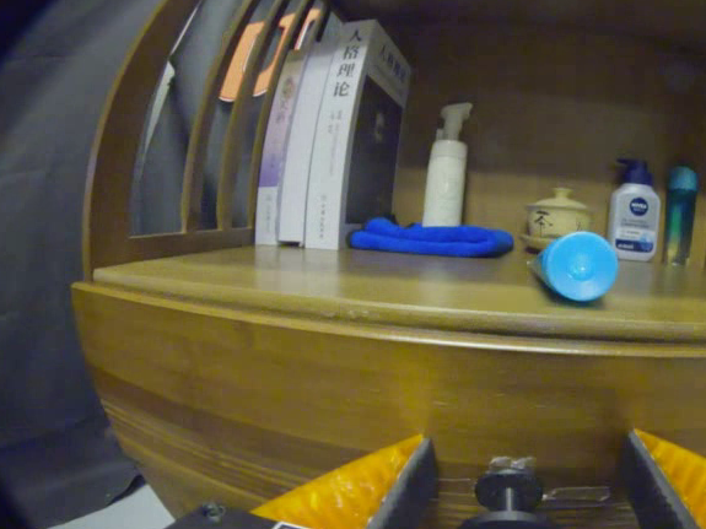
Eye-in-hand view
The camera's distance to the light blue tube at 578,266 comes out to 139 mm.
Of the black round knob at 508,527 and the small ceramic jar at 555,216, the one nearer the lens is the black round knob.
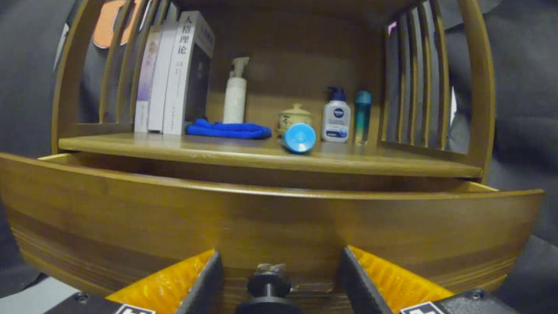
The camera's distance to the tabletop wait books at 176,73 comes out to 383 mm.
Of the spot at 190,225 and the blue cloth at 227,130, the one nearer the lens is the spot at 190,225.
